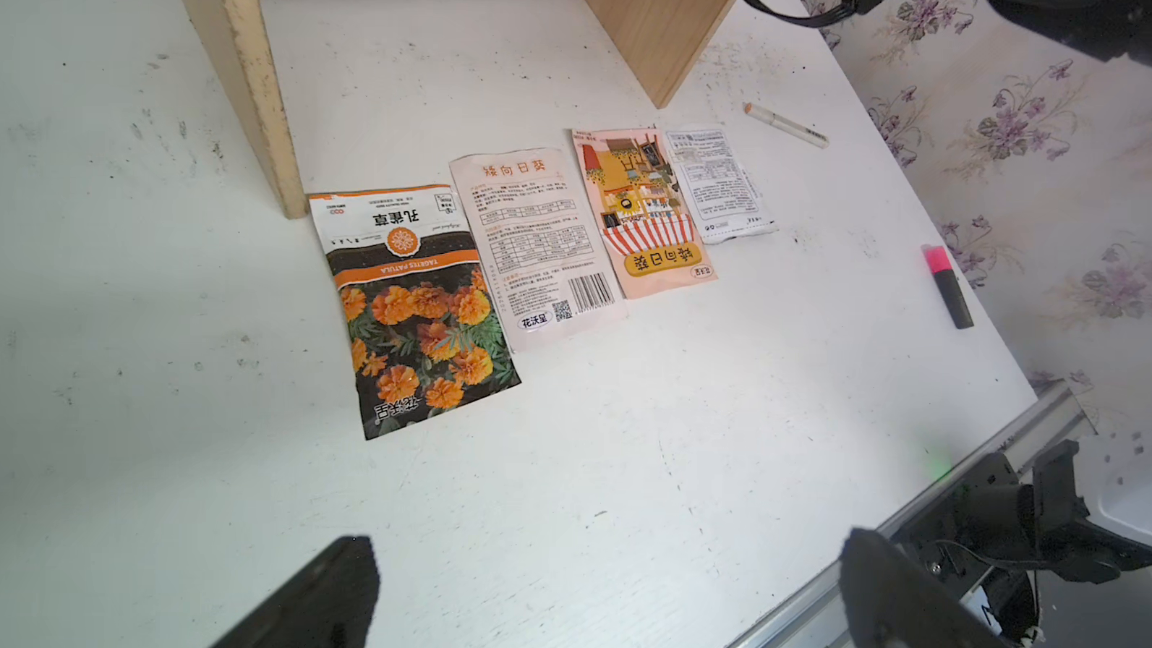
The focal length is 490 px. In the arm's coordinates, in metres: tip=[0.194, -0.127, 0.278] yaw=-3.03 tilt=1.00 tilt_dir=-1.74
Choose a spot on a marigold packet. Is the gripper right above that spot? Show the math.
Marigold packet: pixel (432, 360)
Going straight down, the gripper lands at: (445, 547)
Error right in the picture ≈ -0.026 m
Error up in the picture ≈ 0.115 m
Picture right, in the arm's axes = (cos(yaw), sin(yaw)) = (cos(-3.03), sin(-3.03)) = (-0.994, -0.111)
Picture up, in the arm's axes = (-sin(yaw), cos(yaw)) = (0.111, -0.994)
Move = error right × picture right + error up × picture up = -0.026 × (-0.994, -0.111) + 0.115 × (0.111, -0.994) = (0.039, -0.111) m
Target = tip + move = (0.194, -0.127) + (0.039, -0.111) = (0.233, -0.238) m
Distance to move = √(0.039² + (-0.111)²) = 0.118 m
Lined up (within 0.02 m)? 0.118 ≥ 0.02, so no
